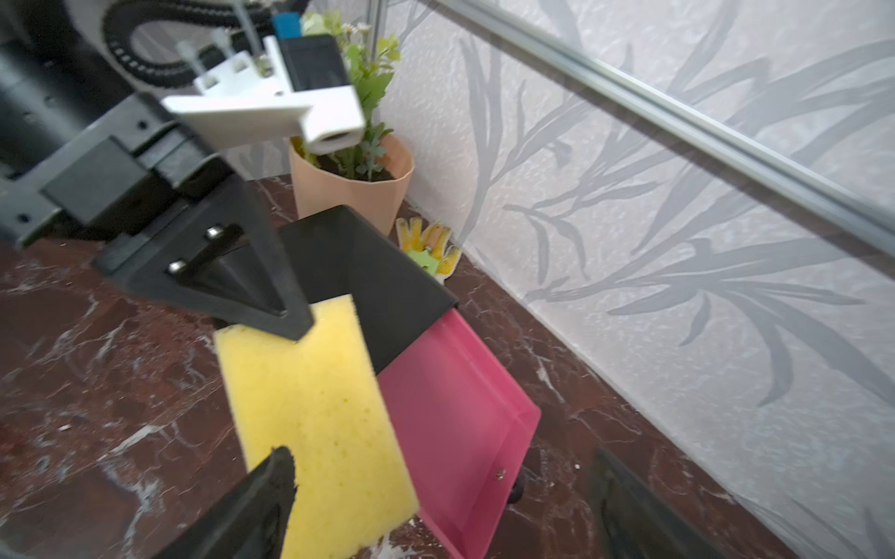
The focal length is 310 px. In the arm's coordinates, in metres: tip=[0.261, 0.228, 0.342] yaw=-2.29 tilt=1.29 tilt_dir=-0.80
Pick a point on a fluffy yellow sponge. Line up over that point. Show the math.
Fluffy yellow sponge: pixel (303, 389)
Going straight down, the gripper lands at: (388, 529)
Gap right in the picture: about -0.054 m
Gap up in the picture: about 0.045 m
Picture right, in the arm's axes = (cos(yaw), sin(yaw)) = (cos(-2.29), sin(-2.29)) = (-0.659, -0.752)
Picture up, in the arm's axes = (-sin(yaw), cos(yaw)) = (0.752, -0.659)
Move = gap right * picture right + gap up * picture up = -0.054 * (-0.659, -0.752) + 0.045 * (0.752, -0.659) = (0.069, 0.011) m
Target = tip + move = (0.261, 0.228) + (0.069, 0.011) = (0.330, 0.239) m
Length of the move = sqrt(0.069^2 + 0.011^2) = 0.070 m
Lined up to begin with (within 0.02 m)? 0.070 >= 0.02, so no
